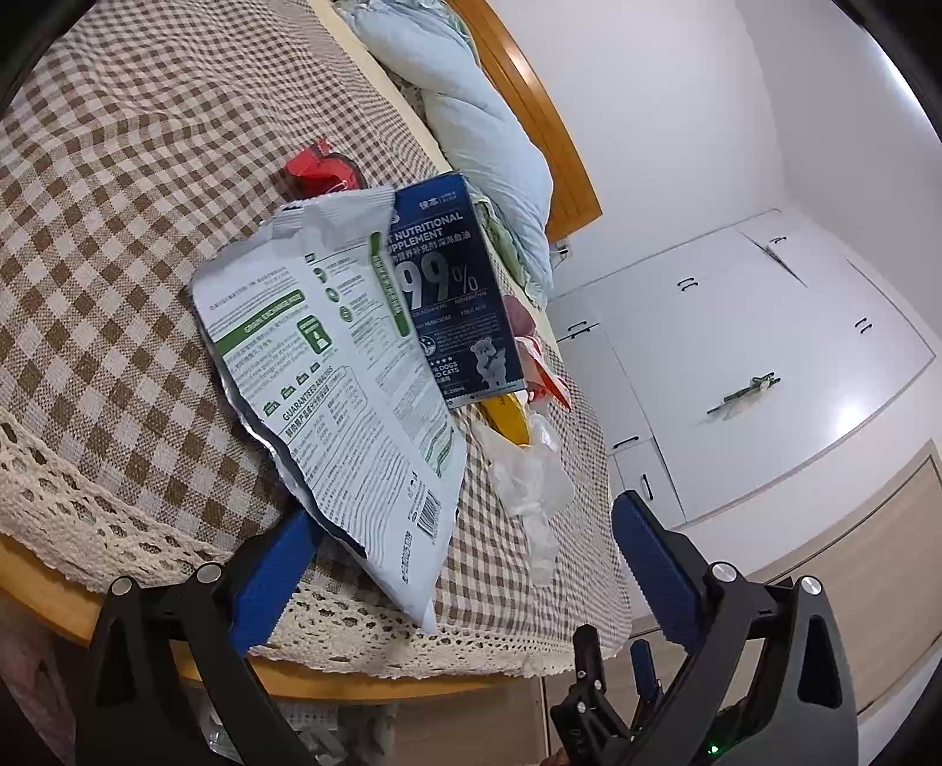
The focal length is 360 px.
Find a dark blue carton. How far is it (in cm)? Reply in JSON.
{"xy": [454, 294], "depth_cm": 19.0}
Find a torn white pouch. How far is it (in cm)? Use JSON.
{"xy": [348, 376], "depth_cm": 14.2}
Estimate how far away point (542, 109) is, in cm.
140.4
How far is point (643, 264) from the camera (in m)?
2.11
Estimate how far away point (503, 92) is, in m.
1.33
